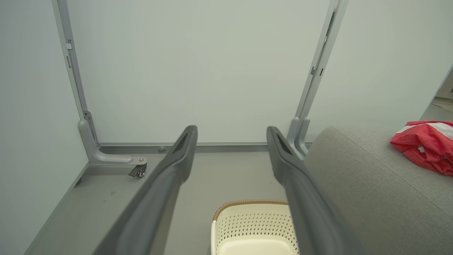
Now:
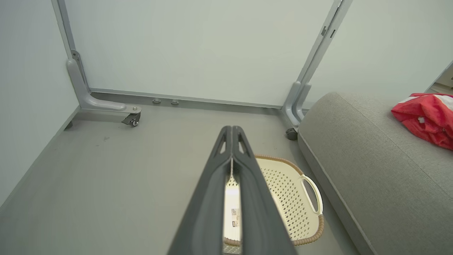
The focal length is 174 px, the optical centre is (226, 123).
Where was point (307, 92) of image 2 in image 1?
[307, 127]
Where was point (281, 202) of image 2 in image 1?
[296, 249]
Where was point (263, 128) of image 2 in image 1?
[268, 166]
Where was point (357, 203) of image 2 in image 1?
[375, 244]
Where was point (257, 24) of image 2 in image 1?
[250, 73]
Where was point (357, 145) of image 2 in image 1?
[364, 180]
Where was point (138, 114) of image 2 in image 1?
[145, 164]
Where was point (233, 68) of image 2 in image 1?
[232, 112]
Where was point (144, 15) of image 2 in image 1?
[148, 75]
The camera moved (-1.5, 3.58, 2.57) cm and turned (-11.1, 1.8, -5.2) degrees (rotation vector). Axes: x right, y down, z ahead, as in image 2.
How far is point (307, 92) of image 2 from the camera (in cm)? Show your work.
In image 1: (307, 127)
Lens distortion: small
Corrected for the turn = (307, 127) rotated by (11.1, -1.8, 5.2) degrees = (302, 100)
Parallax in y = 100 - 92 = 8 px, too small to triangulate
Depth by eye ≈ 88.3 cm
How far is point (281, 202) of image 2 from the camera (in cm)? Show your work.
In image 1: (296, 249)
Lens distortion: small
Corrected for the turn = (296, 249) rotated by (11.1, -1.8, 5.2) degrees = (274, 207)
Parallax in x = 274 - 281 = -7 px, too small to triangulate
Depth by eye ≈ 54.8 cm
